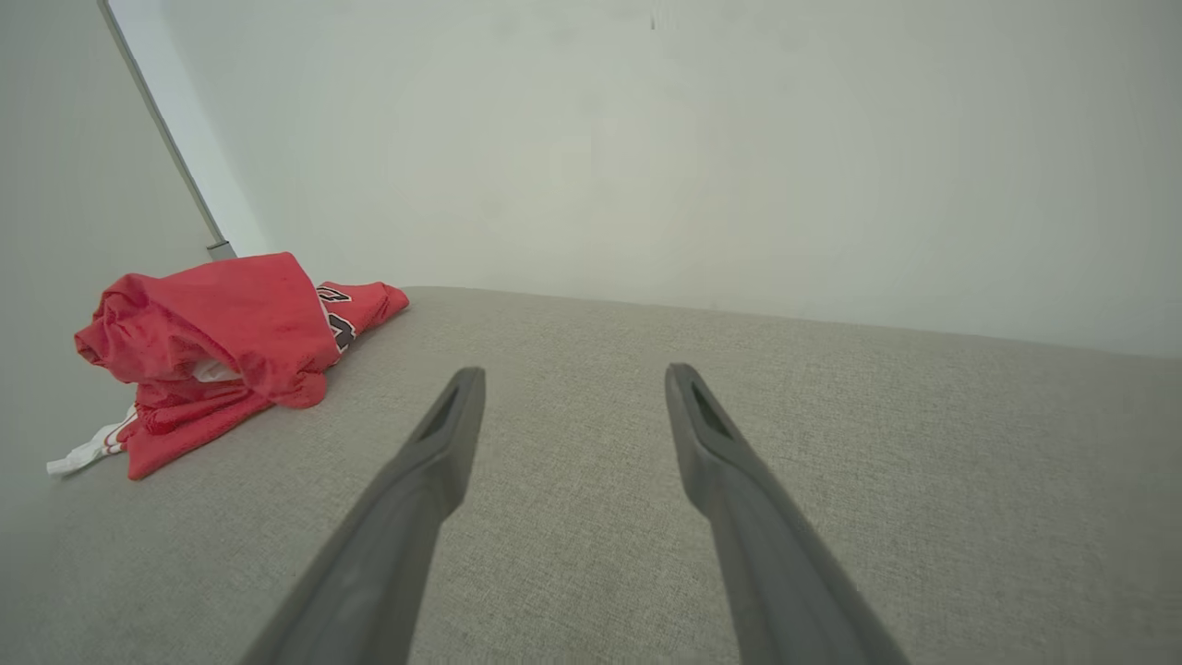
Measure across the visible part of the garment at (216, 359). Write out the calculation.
True size ~ 12.4 cm
Edges: (180, 273), (243, 422)
Size in pixels = sqrt((243 - 180)**2 + (422 - 273)**2) = 162 px
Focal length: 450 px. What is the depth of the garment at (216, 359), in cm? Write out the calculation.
Distance from the camera = focal length * true size / size in pixels = 450 * 12.4 / 162 = 34.4 cm
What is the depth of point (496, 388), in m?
0.325
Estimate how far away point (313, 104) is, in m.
0.731
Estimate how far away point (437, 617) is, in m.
0.192
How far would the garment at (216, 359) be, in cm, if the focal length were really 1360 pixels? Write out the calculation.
Distance from the camera = focal length * true size / size in pixels = 1360 * 12.4 / 162 = 104.1 cm
